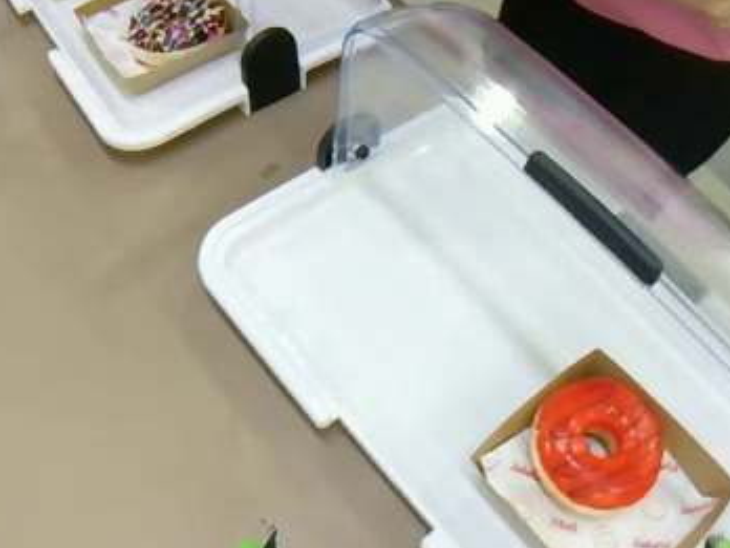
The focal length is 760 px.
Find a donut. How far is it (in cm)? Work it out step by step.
Location: (594, 429)
Edge pixels: (597, 378), (597, 513)
Span in the image = 513 - 378 = 135 px
Real span ≈ 9.2 cm
Distance = focal length * real span / span in the image = 760 * 9.2 / 135 = 51.8 cm
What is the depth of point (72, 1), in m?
0.663
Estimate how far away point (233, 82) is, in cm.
61.5
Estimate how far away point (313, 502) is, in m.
0.483
